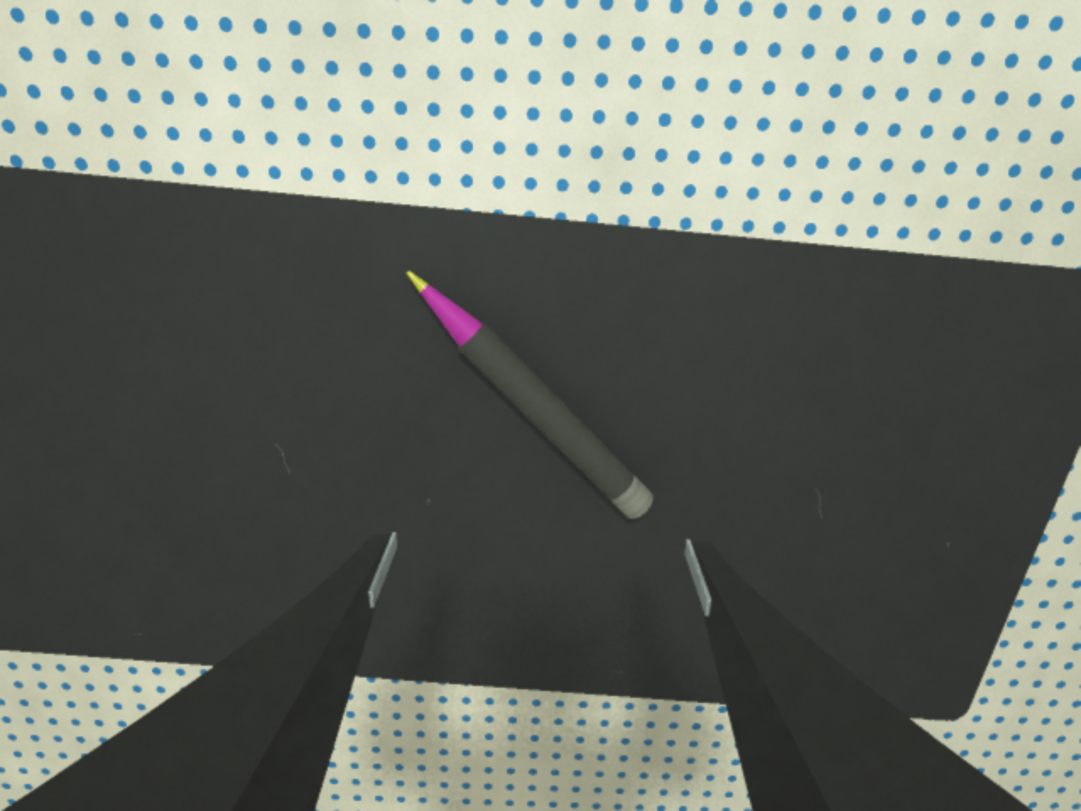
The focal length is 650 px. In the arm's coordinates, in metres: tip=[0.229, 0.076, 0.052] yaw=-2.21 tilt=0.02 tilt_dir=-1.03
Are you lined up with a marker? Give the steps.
Marker: at (539, 404)
Where the gripper would land: (541, 404)
Offset right in the picture: about -0.001 m
Offset up in the picture: about 0.001 m
Picture right, in the arm's axes = (cos(yaw), sin(yaw)) = (cos(-2.21), sin(-2.21)) = (-0.597, -0.803)
Picture up, in the arm's axes = (-sin(yaw), cos(yaw)) = (0.803, -0.597)
Move = offset right * picture right + offset up * picture up = -0.001 * (-0.597, -0.803) + 0.001 * (0.803, -0.597) = (0.001, 0.000) m
New position = tip + move = (0.229, 0.076) + (0.001, 0.000) = (0.230, 0.076) m
Distance to move = sqrt(0.001^2 + 0.000^2) = 0.001 m
Lined up (within 0.02 m)? 0.001 < 0.02, so yes
